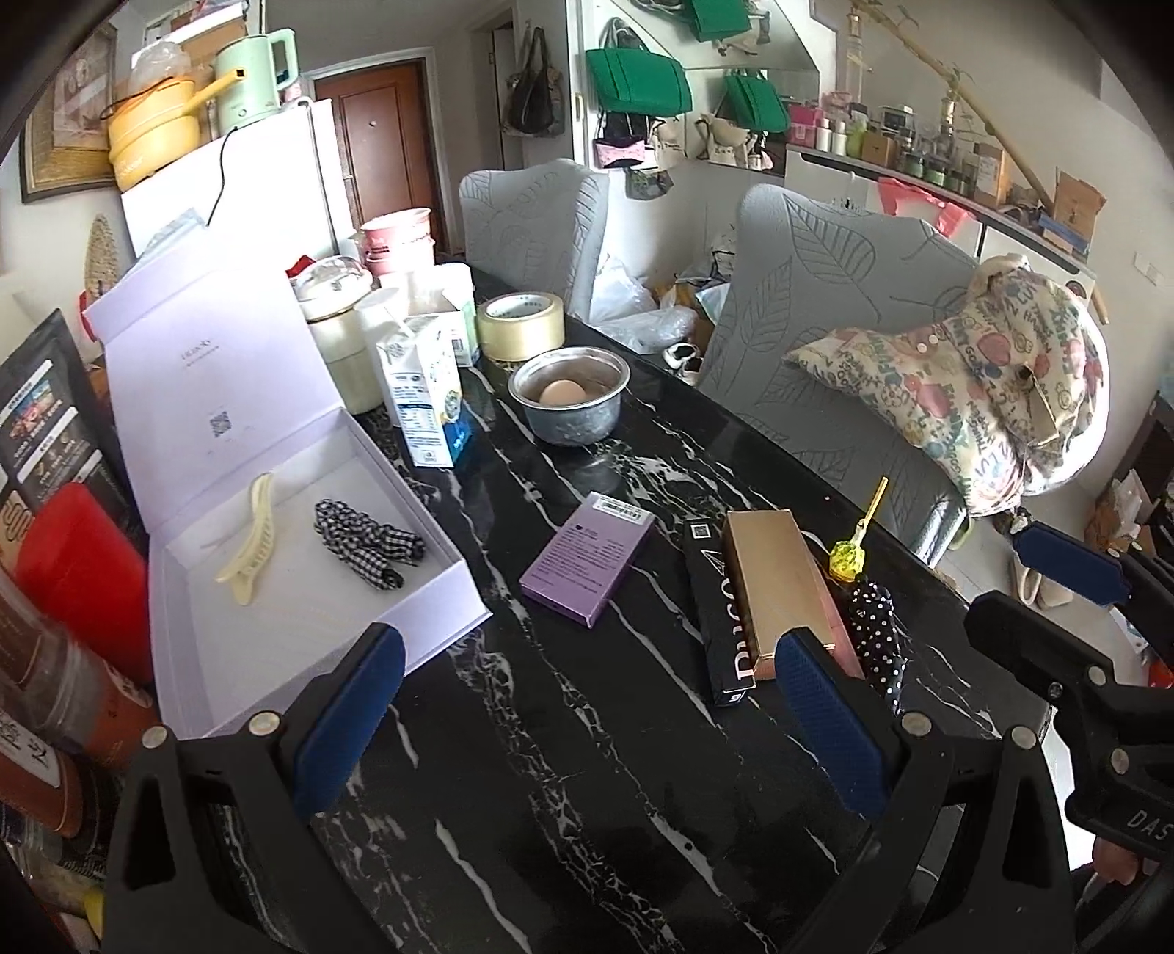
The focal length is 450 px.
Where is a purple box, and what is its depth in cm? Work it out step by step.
Pixel: (587, 557)
Edges: (555, 534), (621, 574)
Apparent size = √((621 − 555)² + (574 − 534)²) = 77 px
Actual size ≈ 5.1 cm
Depth = focal length × actual size / apparent size = 450 × 5.1 / 77 = 29.8 cm
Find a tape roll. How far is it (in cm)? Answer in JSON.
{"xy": [521, 326], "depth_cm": 46.3}
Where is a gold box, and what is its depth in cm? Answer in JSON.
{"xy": [778, 586], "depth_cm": 23.1}
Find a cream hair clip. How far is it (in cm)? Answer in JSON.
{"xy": [249, 544], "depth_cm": 28.2}
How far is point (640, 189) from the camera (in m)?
1.72
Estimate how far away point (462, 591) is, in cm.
24.1
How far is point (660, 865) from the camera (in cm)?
16.3
